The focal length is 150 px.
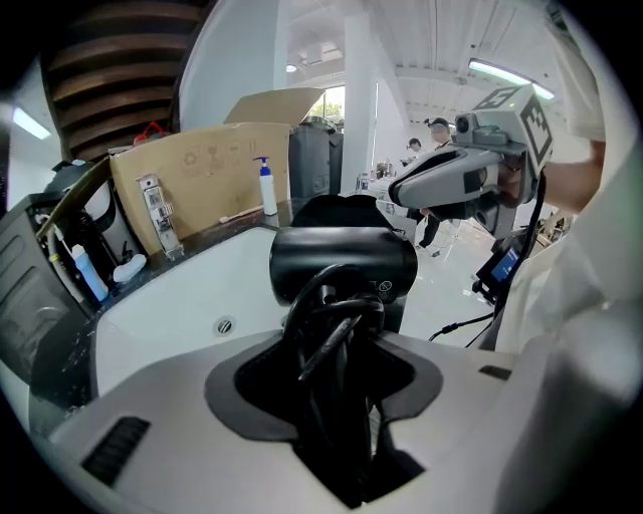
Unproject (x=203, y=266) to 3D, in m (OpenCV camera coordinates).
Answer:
(-0.237, 0.023, 0.252)

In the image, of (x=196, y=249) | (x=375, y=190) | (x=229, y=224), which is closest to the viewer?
(x=196, y=249)

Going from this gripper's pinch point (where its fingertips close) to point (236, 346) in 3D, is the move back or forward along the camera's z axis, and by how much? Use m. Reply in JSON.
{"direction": "back", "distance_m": 0.039}

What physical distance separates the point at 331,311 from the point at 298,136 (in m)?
1.16

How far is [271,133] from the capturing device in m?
0.39

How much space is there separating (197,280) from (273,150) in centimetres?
45.2

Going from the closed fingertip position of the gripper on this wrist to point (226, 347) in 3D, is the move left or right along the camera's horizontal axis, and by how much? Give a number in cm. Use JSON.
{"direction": "left", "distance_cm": 6.2}

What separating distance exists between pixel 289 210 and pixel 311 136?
835 mm

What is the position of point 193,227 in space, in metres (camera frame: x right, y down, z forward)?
(-0.353, -0.074, 0.332)

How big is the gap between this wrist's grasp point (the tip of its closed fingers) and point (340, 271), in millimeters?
42

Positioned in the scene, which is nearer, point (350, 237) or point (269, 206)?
point (350, 237)

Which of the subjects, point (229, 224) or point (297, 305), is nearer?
point (297, 305)

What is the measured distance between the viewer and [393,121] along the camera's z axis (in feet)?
11.09

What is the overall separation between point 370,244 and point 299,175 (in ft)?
3.53

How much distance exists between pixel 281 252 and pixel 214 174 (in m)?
0.39

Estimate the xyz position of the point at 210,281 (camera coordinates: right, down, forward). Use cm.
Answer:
(-21.4, 5.1, 24.5)

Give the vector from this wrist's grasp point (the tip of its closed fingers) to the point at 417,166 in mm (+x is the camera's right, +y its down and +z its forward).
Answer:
(90, -146, 21)

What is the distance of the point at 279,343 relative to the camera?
0.09 m

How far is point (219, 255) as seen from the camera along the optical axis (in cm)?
28.7

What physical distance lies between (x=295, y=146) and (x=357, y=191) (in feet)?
1.84

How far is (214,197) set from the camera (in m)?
0.35

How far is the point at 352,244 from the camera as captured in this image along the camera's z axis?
0.12 metres

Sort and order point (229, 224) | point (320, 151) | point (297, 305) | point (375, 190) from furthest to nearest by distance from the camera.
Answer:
point (375, 190)
point (320, 151)
point (229, 224)
point (297, 305)

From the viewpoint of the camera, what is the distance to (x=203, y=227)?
35.8 centimetres

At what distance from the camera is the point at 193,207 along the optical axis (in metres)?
0.31

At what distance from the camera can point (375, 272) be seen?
114 mm
